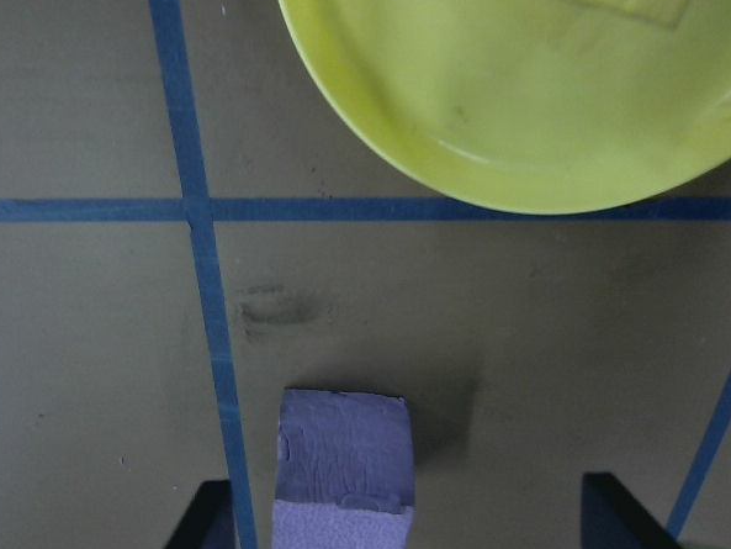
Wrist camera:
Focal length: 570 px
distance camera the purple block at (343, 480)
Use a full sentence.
Along the camera's viewing axis, the purple block at (343, 480) is 22.2 cm out.
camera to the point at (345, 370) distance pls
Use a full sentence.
The distance between the lens and the point at (345, 370) is 26.0 cm.
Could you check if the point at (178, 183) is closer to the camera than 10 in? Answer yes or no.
Yes.
